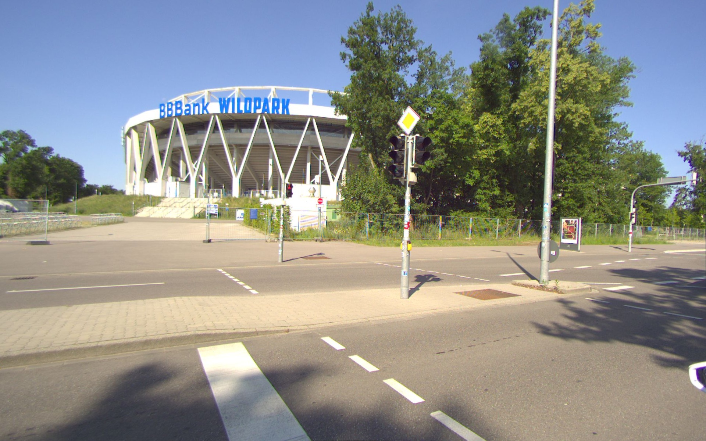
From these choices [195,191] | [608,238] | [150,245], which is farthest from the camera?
[195,191]

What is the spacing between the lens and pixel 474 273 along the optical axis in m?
11.1

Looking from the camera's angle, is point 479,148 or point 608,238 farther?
point 608,238

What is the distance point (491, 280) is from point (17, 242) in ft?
64.5

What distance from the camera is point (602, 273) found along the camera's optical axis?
11712 millimetres

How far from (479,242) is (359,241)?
32.0 ft

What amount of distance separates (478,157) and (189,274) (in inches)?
1149

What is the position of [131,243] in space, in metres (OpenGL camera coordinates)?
(-10.70, -0.96, -17.29)

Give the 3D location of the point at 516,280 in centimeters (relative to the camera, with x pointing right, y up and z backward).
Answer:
(423, -145, -953)

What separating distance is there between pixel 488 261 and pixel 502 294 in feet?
25.5

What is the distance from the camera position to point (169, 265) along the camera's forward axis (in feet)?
39.2

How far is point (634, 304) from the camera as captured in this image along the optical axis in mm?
6998

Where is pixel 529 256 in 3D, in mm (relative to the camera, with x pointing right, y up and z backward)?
(8972, -1635, -18675)

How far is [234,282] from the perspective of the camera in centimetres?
856

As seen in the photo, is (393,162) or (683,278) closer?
(393,162)

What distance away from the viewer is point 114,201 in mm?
68494

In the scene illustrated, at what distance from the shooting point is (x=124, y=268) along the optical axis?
1127 cm

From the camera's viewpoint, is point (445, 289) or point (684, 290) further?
point (684, 290)

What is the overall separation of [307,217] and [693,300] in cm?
2807

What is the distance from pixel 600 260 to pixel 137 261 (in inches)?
791

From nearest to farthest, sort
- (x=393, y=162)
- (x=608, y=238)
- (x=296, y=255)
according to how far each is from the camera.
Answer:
(x=393, y=162) → (x=296, y=255) → (x=608, y=238)

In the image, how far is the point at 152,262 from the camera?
1242 cm

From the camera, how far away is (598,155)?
170ft
